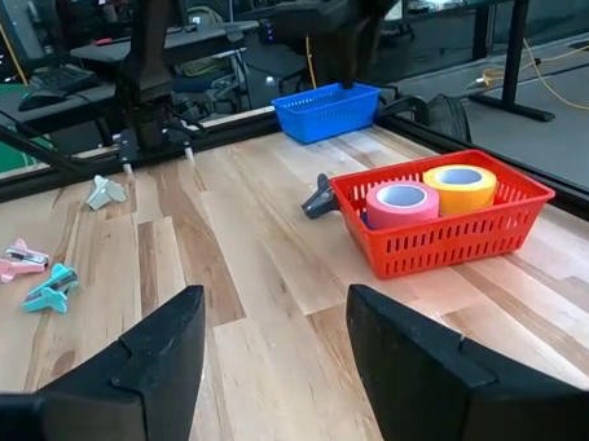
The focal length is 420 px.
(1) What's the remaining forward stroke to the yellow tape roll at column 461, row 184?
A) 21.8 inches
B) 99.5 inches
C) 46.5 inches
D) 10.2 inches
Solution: D
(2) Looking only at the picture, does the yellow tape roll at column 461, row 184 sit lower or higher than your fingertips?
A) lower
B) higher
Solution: B
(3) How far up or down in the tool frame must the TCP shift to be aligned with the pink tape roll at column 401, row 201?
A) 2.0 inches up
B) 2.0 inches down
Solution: B
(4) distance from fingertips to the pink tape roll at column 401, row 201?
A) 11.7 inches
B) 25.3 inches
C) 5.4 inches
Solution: A
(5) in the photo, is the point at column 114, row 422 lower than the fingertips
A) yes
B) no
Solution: A
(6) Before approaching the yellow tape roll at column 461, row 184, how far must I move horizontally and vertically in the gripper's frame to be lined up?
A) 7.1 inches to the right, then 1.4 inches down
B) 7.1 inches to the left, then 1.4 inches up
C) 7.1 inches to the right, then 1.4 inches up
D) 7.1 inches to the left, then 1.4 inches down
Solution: A
